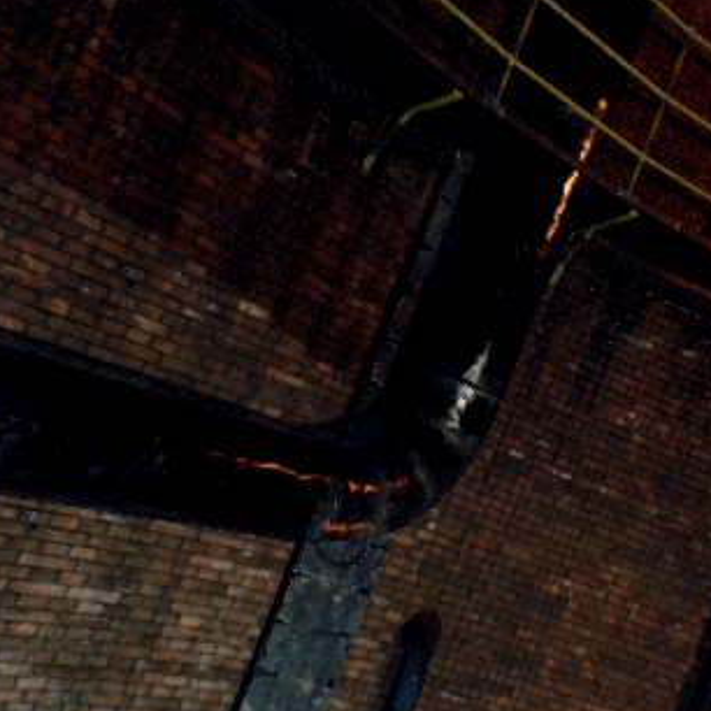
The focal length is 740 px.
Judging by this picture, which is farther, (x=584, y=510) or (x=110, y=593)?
(x=584, y=510)

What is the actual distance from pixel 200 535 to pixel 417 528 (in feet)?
5.66

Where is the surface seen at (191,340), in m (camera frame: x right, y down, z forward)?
(-1.05, -0.07, 5.39)

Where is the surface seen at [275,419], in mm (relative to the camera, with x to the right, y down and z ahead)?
(-548, 506, 5734)

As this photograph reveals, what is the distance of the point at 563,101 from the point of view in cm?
499

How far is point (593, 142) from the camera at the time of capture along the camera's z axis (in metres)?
5.18

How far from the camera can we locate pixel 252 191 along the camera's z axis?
17.9 feet

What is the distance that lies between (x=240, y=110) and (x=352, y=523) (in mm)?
2826

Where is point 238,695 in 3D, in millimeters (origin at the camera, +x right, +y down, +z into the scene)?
(-875, 2656, 5778)

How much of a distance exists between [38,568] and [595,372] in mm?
4524

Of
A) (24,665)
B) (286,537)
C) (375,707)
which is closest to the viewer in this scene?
(286,537)

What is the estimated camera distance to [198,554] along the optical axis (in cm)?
560

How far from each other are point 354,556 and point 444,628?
1.18 meters

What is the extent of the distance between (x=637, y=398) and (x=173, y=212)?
13.5 ft

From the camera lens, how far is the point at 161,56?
16.5 feet

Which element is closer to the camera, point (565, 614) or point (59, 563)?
point (59, 563)

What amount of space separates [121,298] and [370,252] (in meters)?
1.81

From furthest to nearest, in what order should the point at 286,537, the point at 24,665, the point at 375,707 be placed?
1. the point at 375,707
2. the point at 24,665
3. the point at 286,537

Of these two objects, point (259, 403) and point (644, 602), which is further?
point (644, 602)

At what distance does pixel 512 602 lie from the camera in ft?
20.7

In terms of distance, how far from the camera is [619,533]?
6384mm

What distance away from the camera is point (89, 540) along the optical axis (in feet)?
17.2

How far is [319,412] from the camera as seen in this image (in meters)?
5.86
